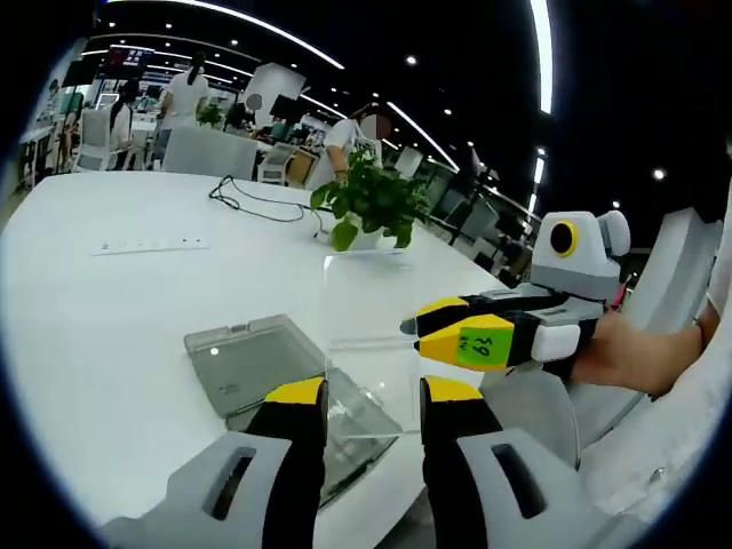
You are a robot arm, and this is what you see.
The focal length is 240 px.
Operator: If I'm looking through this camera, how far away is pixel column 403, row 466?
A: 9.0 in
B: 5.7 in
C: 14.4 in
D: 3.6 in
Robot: A: 9.0 in
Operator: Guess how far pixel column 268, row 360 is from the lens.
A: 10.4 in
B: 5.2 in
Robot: A: 10.4 in
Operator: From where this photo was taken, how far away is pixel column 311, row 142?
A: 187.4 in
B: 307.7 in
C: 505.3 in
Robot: A: 187.4 in
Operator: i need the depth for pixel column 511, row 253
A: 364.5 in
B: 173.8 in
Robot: B: 173.8 in
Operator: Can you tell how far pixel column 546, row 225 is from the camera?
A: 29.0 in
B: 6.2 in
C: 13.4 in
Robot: B: 6.2 in
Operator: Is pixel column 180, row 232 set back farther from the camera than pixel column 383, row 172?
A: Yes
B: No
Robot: B: No
